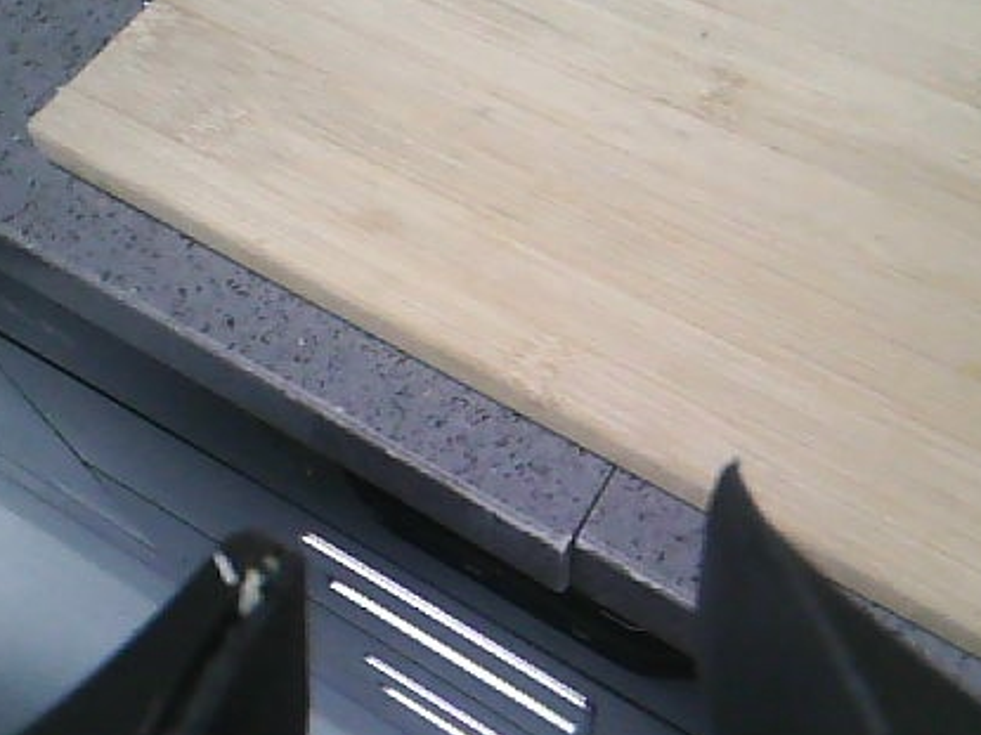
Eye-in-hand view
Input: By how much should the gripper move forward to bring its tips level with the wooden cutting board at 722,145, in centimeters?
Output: 25.2 centimetres from the fingertips.
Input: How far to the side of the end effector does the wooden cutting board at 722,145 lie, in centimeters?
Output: 7.2 centimetres right, more or less.
